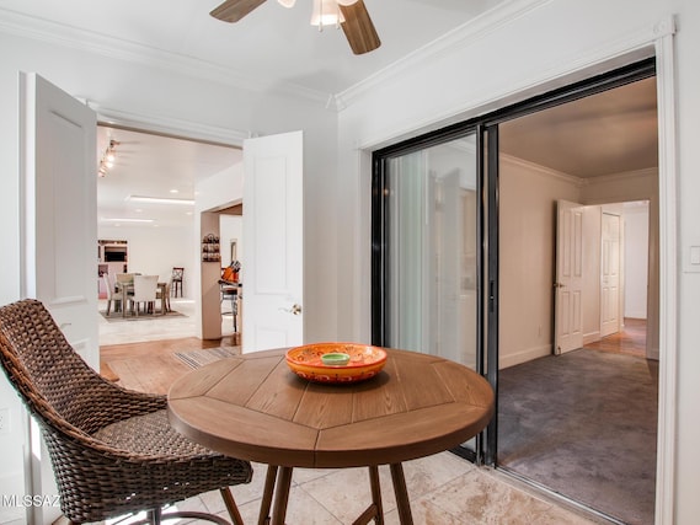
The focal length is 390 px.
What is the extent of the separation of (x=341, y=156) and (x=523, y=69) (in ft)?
5.16

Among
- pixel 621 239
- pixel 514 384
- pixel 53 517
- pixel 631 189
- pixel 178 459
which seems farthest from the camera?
pixel 621 239

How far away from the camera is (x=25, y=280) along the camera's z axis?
170 cm

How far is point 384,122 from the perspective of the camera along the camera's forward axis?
2.82m

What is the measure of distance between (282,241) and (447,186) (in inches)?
47.5

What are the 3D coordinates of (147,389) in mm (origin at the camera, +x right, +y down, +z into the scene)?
(-1993, 1245, 3793)

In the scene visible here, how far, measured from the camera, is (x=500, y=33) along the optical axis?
6.85 feet

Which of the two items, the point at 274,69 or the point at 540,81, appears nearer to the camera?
the point at 540,81

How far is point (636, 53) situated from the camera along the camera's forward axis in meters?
1.62

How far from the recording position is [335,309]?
3161mm

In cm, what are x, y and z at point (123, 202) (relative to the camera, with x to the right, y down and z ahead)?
(-481, -128, 821)

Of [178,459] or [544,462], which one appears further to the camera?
[544,462]

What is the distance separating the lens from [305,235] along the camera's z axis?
2828mm

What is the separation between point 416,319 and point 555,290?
315cm

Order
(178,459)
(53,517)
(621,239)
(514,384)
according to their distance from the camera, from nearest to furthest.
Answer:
(178,459), (53,517), (514,384), (621,239)

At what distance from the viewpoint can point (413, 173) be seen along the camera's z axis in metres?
2.94

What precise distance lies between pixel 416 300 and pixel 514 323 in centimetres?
232

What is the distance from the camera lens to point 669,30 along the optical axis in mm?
1482

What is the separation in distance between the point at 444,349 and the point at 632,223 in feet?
25.6

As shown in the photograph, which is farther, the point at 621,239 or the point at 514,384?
the point at 621,239

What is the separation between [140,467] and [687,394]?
190 cm

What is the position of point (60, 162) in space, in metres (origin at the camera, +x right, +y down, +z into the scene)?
(-1.47, -0.51, 1.95)

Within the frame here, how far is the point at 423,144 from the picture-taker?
2.78m
